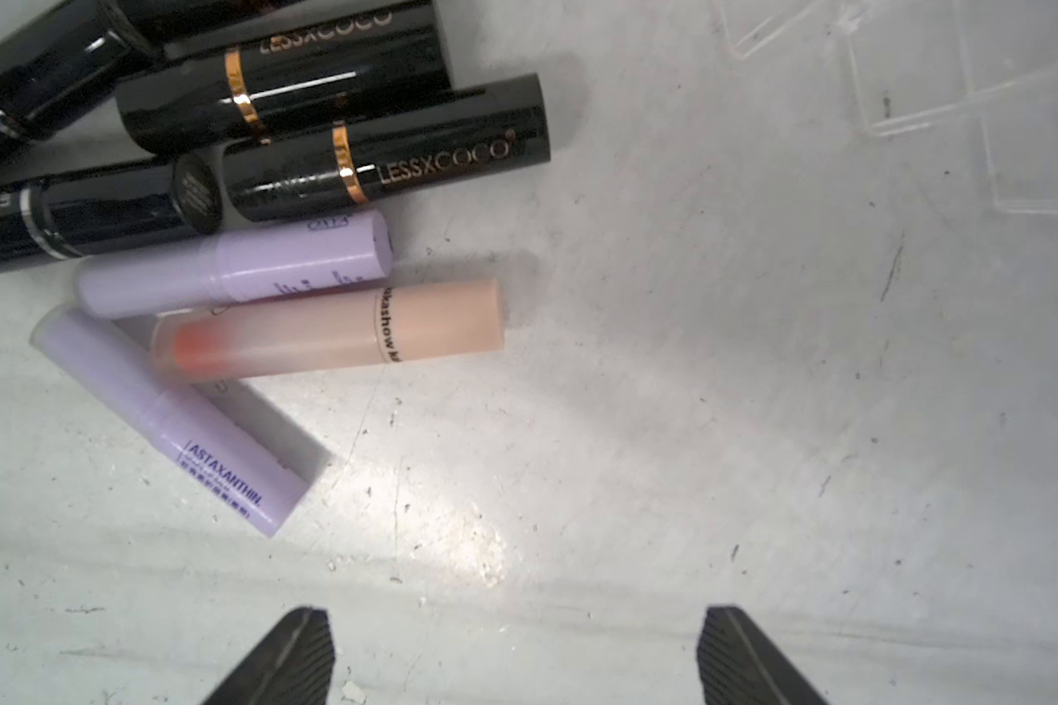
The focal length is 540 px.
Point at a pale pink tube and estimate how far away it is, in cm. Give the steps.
Pixel: (383, 325)
Edge pixels: (152, 350), (501, 313)
Span in the image = √((501 - 152)² + (350 - 313)²) = 351 px
True span ≈ 9.4 cm
Distance from the camera = focal length · true span / span in the image = 540 · 9.4 / 351 = 14.5 cm
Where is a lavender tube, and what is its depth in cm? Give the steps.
Pixel: (173, 416)
Edge pixels: (46, 315), (291, 512)
Span in the image = √((291 - 46)² + (512 - 315)²) = 314 px
True span ≈ 8.3 cm
Distance from the camera = focal length · true span / span in the image = 540 · 8.3 / 314 = 14.3 cm
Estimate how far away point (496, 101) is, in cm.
12.6
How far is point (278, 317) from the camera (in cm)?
14.5
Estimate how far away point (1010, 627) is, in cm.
16.4
